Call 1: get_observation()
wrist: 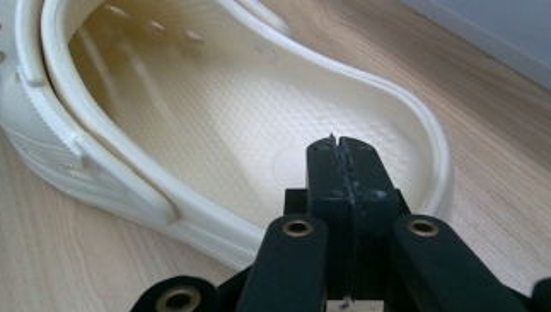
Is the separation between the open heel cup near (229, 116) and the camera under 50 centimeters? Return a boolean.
True

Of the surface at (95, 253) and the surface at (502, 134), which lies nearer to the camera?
The surface at (502, 134)

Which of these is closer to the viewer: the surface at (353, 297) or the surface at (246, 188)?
The surface at (353, 297)

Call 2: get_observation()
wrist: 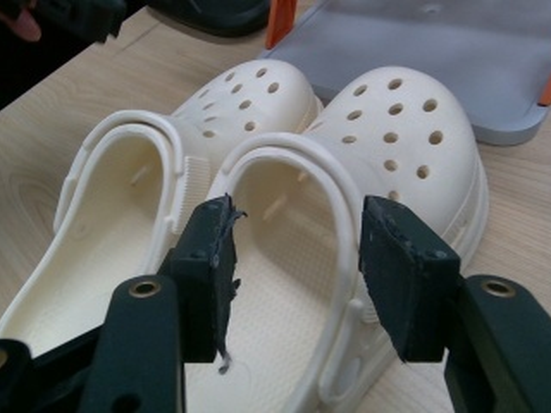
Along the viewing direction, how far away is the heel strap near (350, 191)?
13.2 centimeters

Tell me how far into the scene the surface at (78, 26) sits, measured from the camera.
21.7 centimeters

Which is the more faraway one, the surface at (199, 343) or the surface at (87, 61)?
The surface at (87, 61)

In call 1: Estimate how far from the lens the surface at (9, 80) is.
17.9 centimeters

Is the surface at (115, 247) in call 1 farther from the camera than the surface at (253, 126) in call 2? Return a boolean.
False

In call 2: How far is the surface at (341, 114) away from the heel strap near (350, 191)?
8.5 centimeters

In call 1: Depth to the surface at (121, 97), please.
21.5 centimeters

